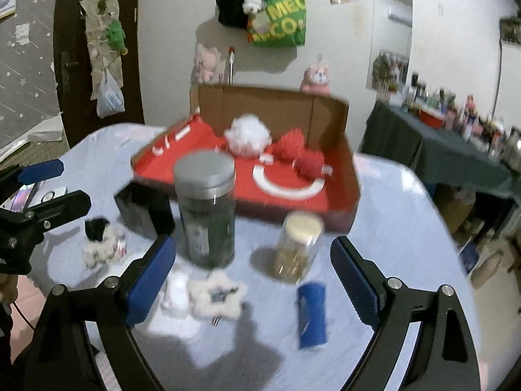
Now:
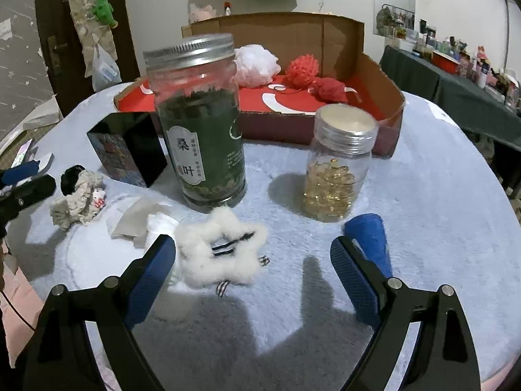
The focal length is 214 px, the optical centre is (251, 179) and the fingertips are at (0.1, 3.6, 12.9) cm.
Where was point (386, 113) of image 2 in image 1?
[348, 202]
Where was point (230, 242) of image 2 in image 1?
[222, 292]
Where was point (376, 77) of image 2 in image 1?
[347, 164]
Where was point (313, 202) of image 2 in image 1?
[279, 270]
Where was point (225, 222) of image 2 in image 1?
[220, 280]
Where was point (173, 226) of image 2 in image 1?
[185, 279]
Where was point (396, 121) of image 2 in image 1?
[352, 212]
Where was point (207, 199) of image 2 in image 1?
[208, 264]
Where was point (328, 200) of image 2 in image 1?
[289, 270]
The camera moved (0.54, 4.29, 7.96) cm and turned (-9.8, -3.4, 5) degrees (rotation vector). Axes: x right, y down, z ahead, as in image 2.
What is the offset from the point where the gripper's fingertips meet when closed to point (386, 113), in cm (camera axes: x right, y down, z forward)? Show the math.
Match in image 1: (348, 202)
Lens distortion: too large to triangulate
Depth by eye ~ 19.7 cm
Right of the camera ~ 15.3 cm
Down from the camera ~ -7.5 cm
Offset = (right, down, depth) - fingertips = (15.3, -7.5, 19.7) - (0.1, 3.6, 12.9) = (15.2, -11.1, 6.8) cm
Would closing now pinch that exact spot? no
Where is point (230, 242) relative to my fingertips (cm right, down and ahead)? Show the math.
Match in image 1: (222, 292)
Lens distortion: too large to triangulate
Depth by eye ~ 14.2 cm
Right of the camera ~ -1.5 cm
Down from the camera ~ 4.3 cm
Offset = (right, down, depth) - fingertips = (-1.5, 4.3, 14.2) - (0.1, 3.6, 12.9) = (-1.6, 0.7, 1.3) cm
Would closing now pinch that exact spot? maybe
